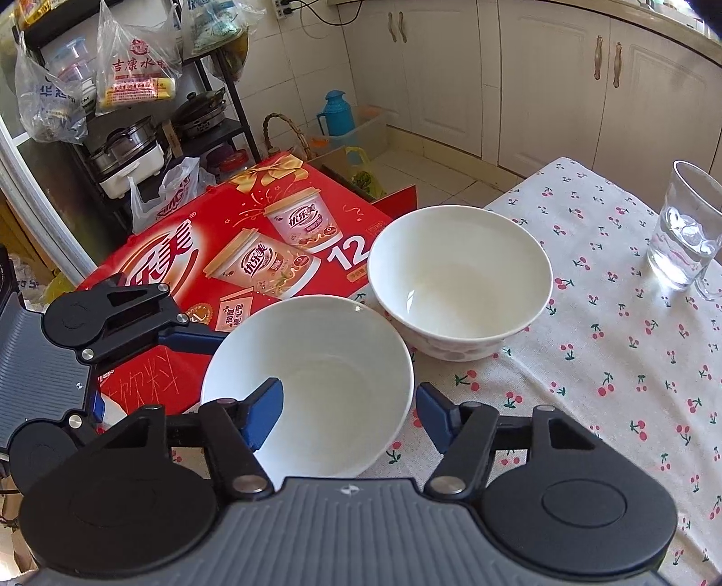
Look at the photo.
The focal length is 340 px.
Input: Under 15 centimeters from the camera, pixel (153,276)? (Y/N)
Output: N.
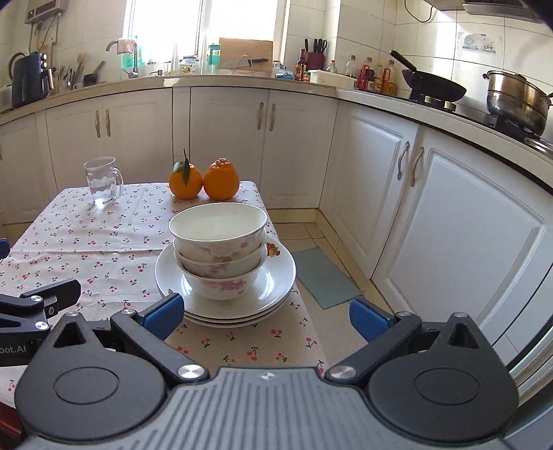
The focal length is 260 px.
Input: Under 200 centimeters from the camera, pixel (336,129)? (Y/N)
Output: Y.
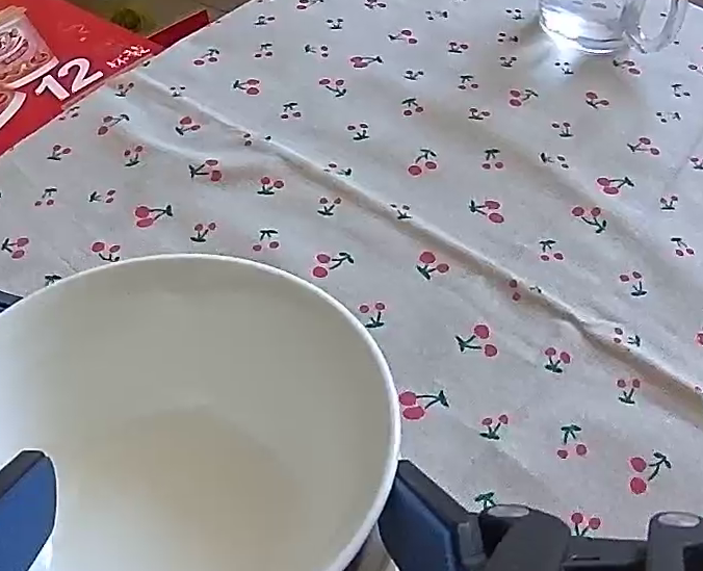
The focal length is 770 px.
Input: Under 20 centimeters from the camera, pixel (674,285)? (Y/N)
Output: N.
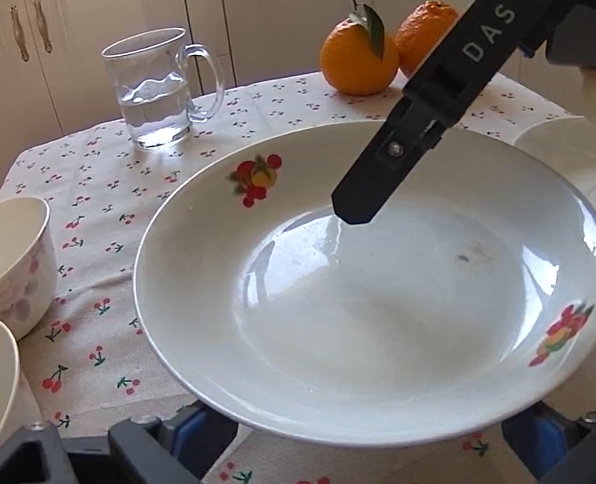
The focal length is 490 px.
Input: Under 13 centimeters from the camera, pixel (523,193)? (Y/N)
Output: N.
